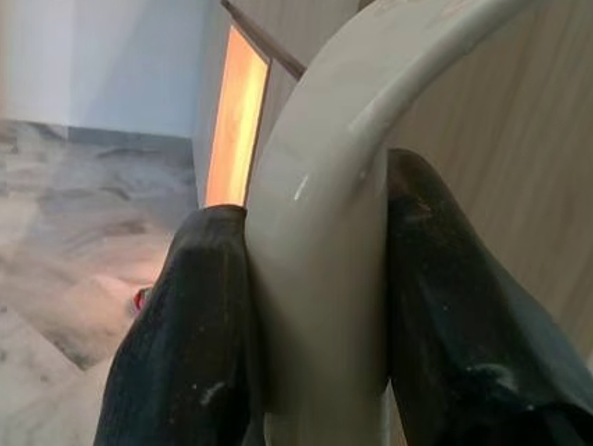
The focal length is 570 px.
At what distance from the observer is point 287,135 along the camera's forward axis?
0.071 metres

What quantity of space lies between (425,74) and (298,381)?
0.043m

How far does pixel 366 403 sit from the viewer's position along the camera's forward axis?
0.268ft

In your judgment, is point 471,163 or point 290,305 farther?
point 471,163

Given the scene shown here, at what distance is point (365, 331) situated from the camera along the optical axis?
2.98 inches

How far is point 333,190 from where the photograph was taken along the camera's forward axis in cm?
6.6

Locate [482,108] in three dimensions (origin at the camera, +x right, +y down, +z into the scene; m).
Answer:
(0.204, -0.128, 0.646)

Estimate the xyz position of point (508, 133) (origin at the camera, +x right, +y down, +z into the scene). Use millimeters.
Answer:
(240, -102, 667)

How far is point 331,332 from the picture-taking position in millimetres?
74

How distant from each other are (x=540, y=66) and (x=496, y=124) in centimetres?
7.5

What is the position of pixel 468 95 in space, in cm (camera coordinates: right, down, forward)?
(18.6, -14.0, 63.6)

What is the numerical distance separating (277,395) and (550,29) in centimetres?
64.2

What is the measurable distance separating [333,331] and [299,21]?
81.2cm

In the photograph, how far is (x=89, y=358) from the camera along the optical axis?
1.290 meters

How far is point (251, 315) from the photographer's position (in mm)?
69

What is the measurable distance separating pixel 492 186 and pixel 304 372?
666mm

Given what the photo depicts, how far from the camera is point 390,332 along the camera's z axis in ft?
0.251

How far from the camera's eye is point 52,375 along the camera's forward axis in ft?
4.002

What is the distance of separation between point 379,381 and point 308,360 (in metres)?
0.012
